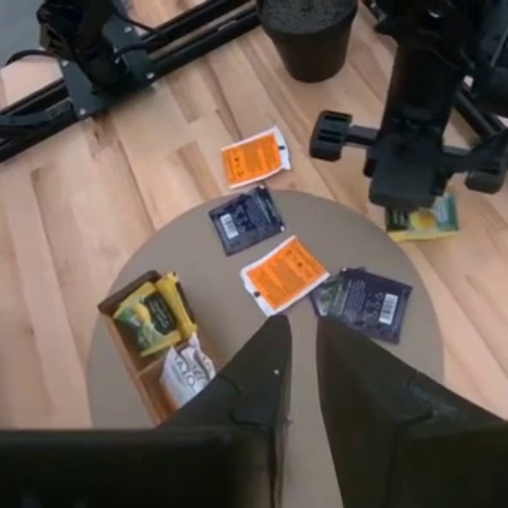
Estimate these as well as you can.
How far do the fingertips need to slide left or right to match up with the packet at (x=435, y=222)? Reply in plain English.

Seen from the wrist camera, the packet at (x=435, y=222) is offset from the fingertips by 17.6 cm to the right.

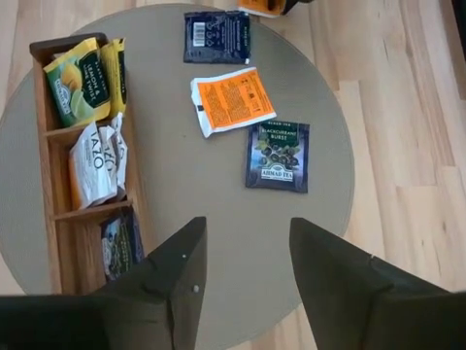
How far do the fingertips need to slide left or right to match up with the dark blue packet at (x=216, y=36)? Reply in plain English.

Seen from the wrist camera, the dark blue packet at (x=216, y=36) is offset from the fingertips by 1.7 cm to the left.

